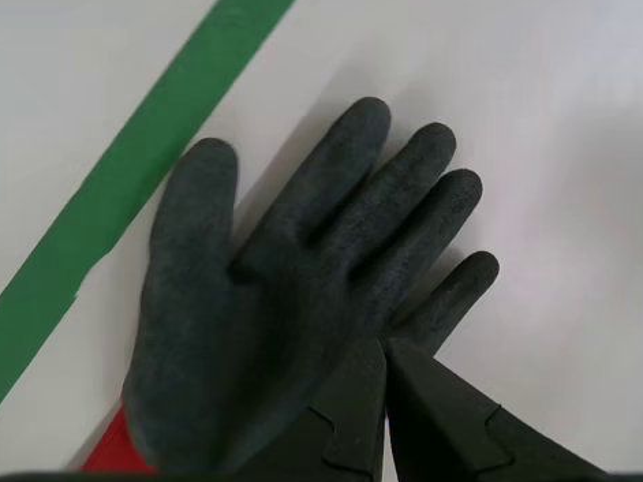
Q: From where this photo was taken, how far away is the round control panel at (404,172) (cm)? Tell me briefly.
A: There isn't a round control panel in this view.
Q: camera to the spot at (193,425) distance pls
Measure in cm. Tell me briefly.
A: About 21.9cm.
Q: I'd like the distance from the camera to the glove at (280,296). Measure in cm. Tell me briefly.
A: Close to 21.7cm.
